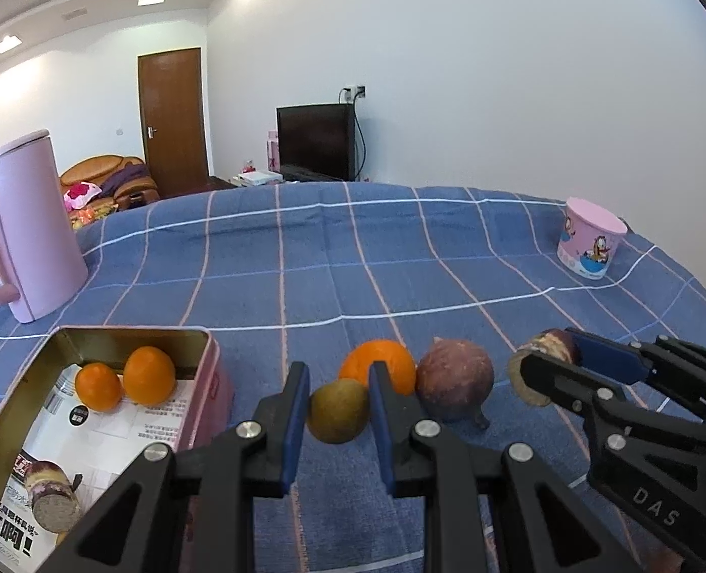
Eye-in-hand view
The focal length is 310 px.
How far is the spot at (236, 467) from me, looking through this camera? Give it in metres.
Looks like 0.059 metres.
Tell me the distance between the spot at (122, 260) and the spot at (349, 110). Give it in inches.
~54.7 inches
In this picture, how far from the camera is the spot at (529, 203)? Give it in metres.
Roughly 0.409 metres from the viewpoint.
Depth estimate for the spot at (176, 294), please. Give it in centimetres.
27.3 centimetres or so.
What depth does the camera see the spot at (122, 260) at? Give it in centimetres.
Maybe 31.9 centimetres.
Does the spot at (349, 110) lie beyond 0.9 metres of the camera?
Yep
